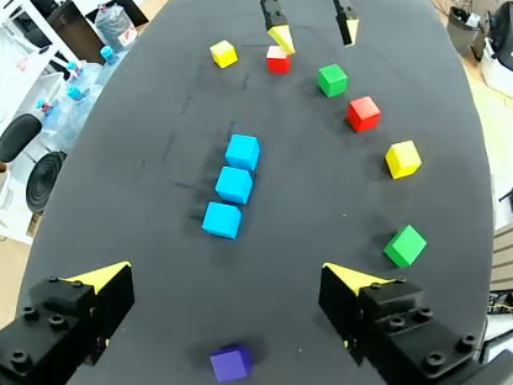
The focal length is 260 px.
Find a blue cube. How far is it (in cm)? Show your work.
Location: (222, 219)
Opposite edges: (205, 216), (238, 224)
Size in the image = √((238 - 205)² + (224 - 216)²) = 34 px
Actual size ≈ 3.5 cm
Distance from the camera = focal length · actual size / size in the image = 260 · 3.5 / 34 = 26.8 cm
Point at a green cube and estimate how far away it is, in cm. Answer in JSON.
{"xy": [332, 79], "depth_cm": 30.5}
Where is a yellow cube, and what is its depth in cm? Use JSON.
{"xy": [403, 159], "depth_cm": 23.5}
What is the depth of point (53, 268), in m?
0.327
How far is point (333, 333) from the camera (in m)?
0.211
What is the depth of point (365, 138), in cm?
29.1
